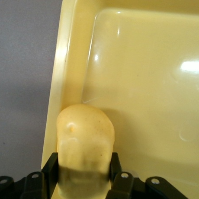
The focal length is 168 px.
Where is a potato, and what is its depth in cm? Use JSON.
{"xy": [84, 146], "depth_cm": 13.1}
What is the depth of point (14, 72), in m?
0.220
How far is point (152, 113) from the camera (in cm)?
17.8
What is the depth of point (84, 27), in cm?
18.1
